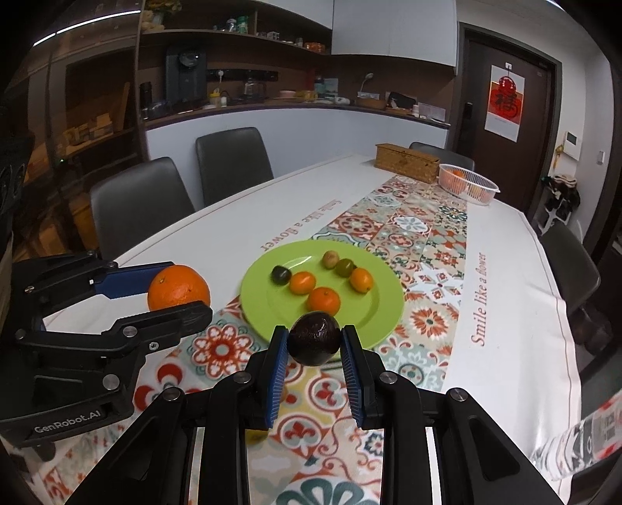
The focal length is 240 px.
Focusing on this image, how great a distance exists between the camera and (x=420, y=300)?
1.090ft

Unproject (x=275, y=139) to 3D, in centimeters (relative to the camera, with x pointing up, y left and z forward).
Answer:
(75.5, 23.4, 125.6)

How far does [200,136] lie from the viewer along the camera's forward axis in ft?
2.856

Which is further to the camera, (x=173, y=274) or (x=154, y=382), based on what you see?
(x=154, y=382)

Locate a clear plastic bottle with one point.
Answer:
(579, 439)

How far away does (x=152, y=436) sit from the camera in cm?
4.5

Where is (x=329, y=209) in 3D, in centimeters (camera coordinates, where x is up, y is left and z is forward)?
(13.5, -3.6, 55.3)

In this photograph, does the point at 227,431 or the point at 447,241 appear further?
the point at 447,241

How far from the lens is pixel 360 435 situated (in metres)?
0.186

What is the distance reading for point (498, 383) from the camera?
0.214 metres

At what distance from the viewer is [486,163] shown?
1.606 meters

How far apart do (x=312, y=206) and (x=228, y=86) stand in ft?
4.452

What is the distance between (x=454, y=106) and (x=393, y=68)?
0.605 meters

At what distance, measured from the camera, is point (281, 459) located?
0.165 meters

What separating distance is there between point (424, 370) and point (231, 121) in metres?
1.234

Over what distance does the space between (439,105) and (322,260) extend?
1983mm

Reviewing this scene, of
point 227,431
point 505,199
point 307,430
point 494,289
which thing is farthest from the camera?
point 505,199

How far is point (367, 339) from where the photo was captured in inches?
10.07
